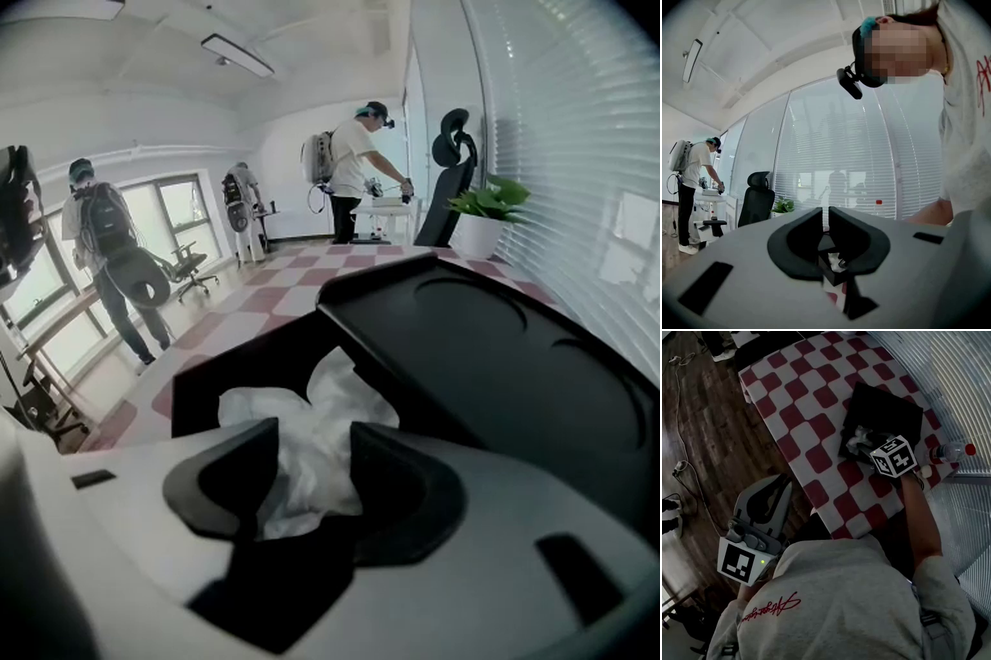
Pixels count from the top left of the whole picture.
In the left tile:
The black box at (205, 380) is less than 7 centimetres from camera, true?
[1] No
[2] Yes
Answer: [1]
